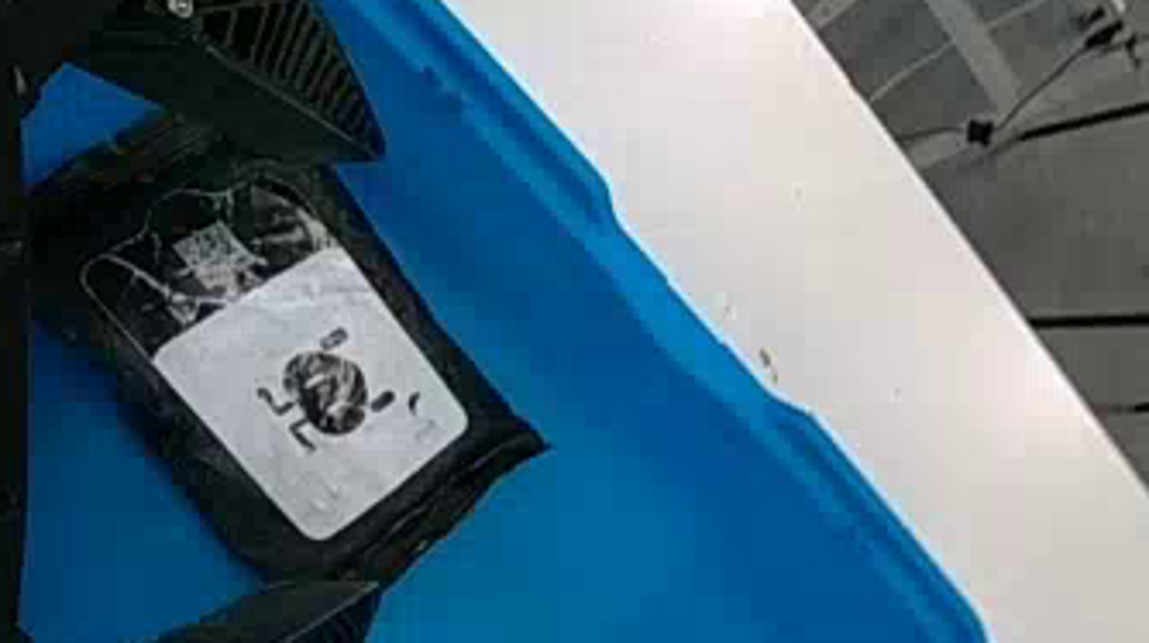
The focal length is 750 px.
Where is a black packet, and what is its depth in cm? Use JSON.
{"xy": [335, 434], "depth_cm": 20.5}
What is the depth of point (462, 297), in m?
0.248
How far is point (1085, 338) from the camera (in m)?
1.704
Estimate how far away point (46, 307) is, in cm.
18.3
